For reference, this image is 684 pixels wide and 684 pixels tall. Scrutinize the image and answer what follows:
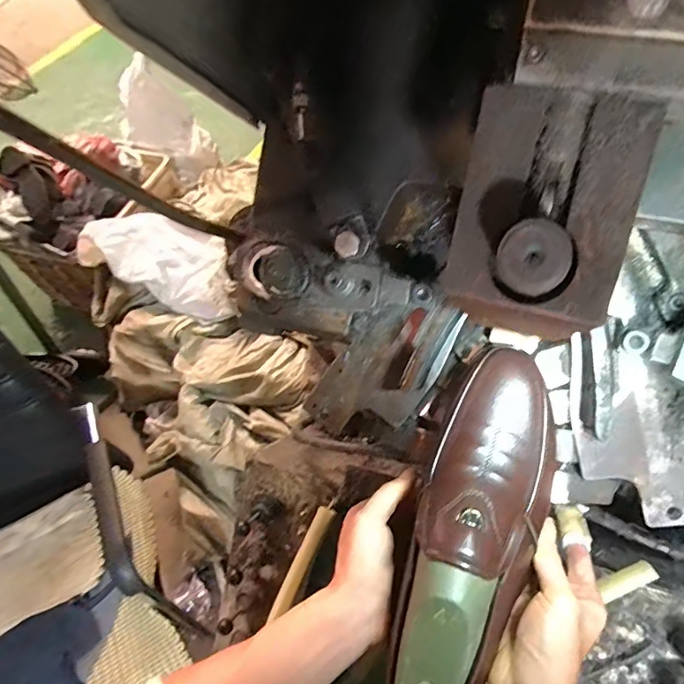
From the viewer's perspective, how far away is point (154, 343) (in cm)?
281.0

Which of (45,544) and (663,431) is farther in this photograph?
(45,544)

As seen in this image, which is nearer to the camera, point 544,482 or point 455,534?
point 455,534

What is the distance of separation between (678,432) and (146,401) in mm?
2574

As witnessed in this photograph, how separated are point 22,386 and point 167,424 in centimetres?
114.3

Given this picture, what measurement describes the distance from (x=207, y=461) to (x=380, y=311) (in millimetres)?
1449

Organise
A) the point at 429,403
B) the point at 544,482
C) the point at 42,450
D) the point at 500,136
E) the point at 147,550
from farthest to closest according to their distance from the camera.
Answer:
the point at 42,450 > the point at 147,550 > the point at 429,403 > the point at 544,482 > the point at 500,136

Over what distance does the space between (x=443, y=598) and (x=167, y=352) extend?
2665mm

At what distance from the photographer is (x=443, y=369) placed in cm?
42.6

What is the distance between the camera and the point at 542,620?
338mm

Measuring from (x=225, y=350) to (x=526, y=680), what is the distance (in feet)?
6.615

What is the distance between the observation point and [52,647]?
111.4 cm

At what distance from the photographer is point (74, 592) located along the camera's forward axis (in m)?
1.157

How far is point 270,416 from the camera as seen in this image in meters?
1.663

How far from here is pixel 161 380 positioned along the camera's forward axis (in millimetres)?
2452

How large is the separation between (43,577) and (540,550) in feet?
4.037

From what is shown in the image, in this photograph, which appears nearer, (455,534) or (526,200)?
(526,200)

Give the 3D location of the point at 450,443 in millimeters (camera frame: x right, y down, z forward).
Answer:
(85, 79, 370)

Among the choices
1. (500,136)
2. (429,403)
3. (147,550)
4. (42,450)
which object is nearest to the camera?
(500,136)

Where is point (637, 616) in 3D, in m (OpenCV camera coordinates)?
(0.384, 0.356, 0.583)

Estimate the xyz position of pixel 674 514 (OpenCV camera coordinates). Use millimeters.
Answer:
(276, 142, 372)

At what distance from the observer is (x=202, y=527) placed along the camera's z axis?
177.6 centimetres

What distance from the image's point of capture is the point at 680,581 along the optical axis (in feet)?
1.894
